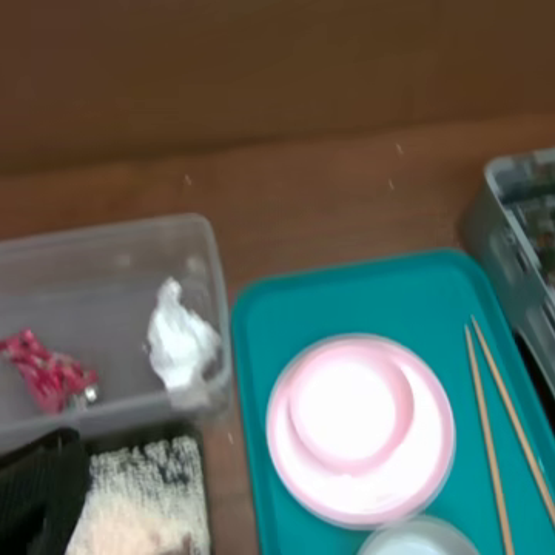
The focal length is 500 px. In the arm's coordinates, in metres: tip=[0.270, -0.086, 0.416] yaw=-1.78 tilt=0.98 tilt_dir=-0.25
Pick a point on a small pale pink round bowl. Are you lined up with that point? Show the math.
Small pale pink round bowl: at (349, 392)
Spot straight below the gripper: (294, 544)
Error right in the picture ≈ 0.050 m
Error up in the picture ≈ 0.140 m
Picture right, in the arm's axes = (cos(yaw), sin(yaw)) = (cos(-1.78), sin(-1.78)) = (-0.208, -0.978)
Picture up, in the arm's axes = (-sin(yaw), cos(yaw)) = (0.978, -0.208)
Move = error right · picture right + error up · picture up = 0.050 · (-0.208, -0.978) + 0.140 · (0.978, -0.208) = (0.127, -0.078) m
New position = tip + move = (0.270, -0.086) + (0.127, -0.078) = (0.397, -0.164) m
Length of the move = √(0.127² + (-0.078)²) = 0.149 m
Lined up (within 0.02 m)? 0.149 ≥ 0.02, so no
